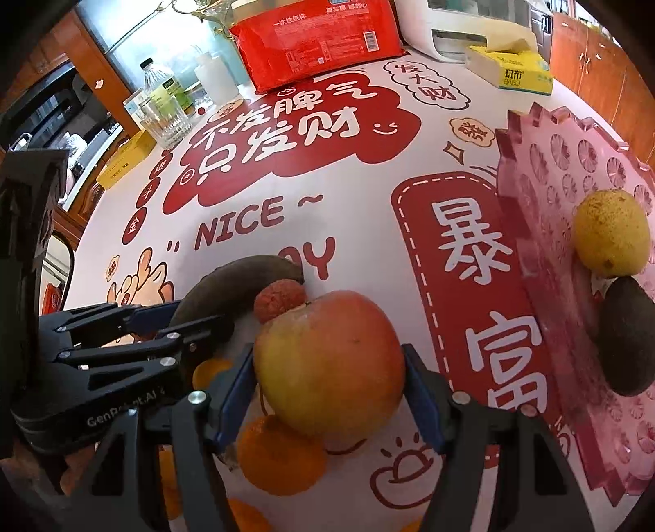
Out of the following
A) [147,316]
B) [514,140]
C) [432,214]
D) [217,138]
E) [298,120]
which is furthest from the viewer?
[217,138]

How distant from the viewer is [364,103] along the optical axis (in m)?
0.248

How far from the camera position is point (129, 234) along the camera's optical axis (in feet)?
0.869

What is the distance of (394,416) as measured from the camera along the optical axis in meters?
0.118

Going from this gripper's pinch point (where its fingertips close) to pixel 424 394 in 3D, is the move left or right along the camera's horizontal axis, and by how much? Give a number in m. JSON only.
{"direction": "right", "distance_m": 0.033}

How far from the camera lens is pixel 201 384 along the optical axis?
0.125m

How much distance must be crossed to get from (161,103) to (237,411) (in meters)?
0.591

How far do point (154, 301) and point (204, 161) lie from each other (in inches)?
7.79

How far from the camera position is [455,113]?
0.208 metres

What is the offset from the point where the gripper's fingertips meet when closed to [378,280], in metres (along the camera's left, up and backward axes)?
(-0.030, 0.037, -0.024)

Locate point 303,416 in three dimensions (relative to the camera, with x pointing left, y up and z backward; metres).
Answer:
(0.008, -0.046, -0.076)

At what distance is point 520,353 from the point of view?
11.1 centimetres

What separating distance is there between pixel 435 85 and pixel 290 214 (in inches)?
11.33

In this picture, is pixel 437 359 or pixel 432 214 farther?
pixel 432 214

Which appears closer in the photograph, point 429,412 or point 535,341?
point 429,412

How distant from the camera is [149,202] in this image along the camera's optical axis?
281 millimetres

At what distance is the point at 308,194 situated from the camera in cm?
19.8

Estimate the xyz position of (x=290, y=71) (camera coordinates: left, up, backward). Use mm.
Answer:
(62, 347, -300)

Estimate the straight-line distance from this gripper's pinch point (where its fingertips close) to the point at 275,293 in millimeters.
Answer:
42

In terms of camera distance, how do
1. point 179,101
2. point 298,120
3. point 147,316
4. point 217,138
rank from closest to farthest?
point 147,316
point 298,120
point 217,138
point 179,101

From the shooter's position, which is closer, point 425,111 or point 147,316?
point 147,316

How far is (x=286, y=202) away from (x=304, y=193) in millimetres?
17

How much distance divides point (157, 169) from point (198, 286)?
13.36 inches

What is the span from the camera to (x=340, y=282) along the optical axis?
15.9 centimetres

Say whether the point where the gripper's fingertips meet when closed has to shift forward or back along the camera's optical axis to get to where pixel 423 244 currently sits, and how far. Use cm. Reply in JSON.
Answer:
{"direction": "forward", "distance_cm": 2.6}

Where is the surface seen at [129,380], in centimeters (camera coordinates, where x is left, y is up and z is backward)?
(7.2, -3.6, -6.4)
